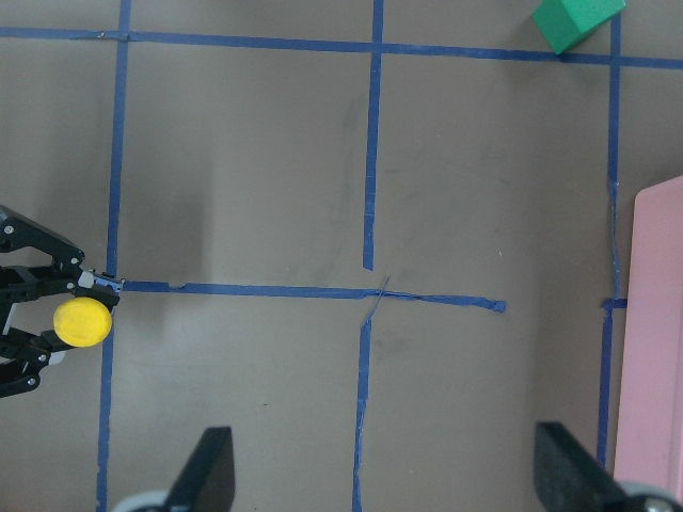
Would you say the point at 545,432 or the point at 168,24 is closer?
the point at 545,432

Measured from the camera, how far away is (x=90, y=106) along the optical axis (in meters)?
0.466

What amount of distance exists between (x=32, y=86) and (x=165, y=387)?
310mm

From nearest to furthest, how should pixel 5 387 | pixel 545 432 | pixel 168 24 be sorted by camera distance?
pixel 545 432 < pixel 5 387 < pixel 168 24

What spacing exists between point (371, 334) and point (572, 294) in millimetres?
199

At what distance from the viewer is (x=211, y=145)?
47.0 centimetres

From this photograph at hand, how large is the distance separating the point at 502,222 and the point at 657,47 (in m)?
0.231

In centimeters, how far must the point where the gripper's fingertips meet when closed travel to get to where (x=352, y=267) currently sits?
31.8

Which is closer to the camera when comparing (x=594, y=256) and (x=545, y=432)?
(x=545, y=432)

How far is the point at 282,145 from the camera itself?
47.2cm

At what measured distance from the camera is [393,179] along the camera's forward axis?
0.475m

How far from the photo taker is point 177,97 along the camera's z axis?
0.468 meters

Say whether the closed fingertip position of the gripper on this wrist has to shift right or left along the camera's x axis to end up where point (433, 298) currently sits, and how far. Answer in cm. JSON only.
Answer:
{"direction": "right", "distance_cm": 7.5}

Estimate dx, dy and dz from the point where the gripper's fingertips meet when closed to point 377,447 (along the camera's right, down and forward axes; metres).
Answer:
(0.021, 0.125, 0.317)

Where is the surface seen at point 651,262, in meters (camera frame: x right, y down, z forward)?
(0.279, 0.005, 0.446)

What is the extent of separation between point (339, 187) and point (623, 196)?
0.909ft

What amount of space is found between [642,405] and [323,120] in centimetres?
39.0

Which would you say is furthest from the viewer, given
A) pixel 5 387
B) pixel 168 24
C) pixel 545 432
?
pixel 168 24

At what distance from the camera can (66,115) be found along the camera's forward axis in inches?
18.32

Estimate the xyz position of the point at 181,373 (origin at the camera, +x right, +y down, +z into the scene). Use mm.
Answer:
(-153, 111, 471)

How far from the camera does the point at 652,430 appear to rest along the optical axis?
42.2 cm

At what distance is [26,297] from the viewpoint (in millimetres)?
325

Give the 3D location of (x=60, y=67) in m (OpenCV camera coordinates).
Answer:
(-0.266, -0.179, 0.465)

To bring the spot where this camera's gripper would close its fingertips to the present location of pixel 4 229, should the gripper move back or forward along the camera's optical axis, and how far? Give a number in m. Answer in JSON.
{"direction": "forward", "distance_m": 0.145}

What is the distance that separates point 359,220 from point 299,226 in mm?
57

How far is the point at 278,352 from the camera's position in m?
0.474

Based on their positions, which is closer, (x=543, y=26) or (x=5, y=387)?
(x=5, y=387)
